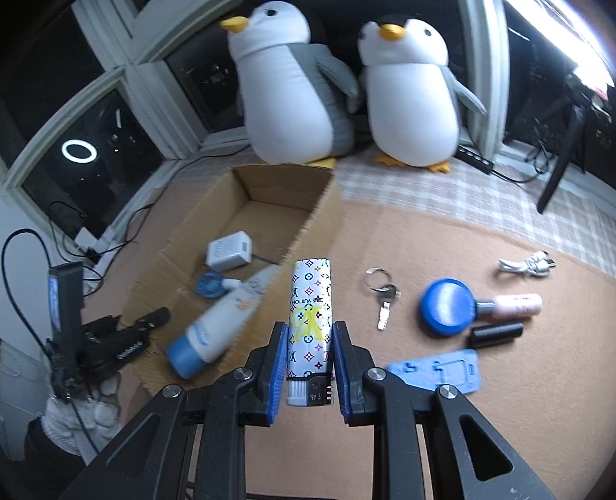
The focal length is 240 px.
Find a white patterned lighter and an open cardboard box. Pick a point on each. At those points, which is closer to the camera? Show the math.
White patterned lighter: at (311, 319), depth ≈ 11.5 cm
Open cardboard box: at (320, 215), depth ≈ 20.1 cm
Depths: 11.5 < 20.1
Answer: white patterned lighter
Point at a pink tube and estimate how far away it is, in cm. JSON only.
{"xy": [512, 306], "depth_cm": 14.4}
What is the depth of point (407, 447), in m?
0.044
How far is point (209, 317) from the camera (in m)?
0.205
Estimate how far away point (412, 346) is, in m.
0.176
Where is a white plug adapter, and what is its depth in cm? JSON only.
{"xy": [230, 250], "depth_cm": 25.5}
